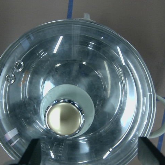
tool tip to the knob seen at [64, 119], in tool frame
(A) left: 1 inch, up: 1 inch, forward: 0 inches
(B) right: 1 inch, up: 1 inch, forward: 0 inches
(A) left: 1 inch, up: 1 inch, forward: 0 inches
